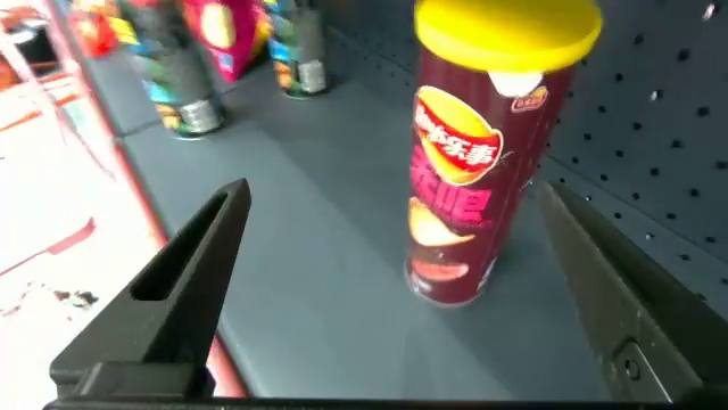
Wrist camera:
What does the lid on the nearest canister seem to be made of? Yellow plastic
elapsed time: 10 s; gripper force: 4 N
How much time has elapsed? The elapsed time is 10 seconds.
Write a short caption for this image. Gripper reaching for a snack canister
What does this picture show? A maroon chip canister with a yellow lid stands on a dark shelf between two black gripper fingers, with other blurry snack packages and cans in the background.
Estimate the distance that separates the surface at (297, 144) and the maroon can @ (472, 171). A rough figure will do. Close to 11 inches.
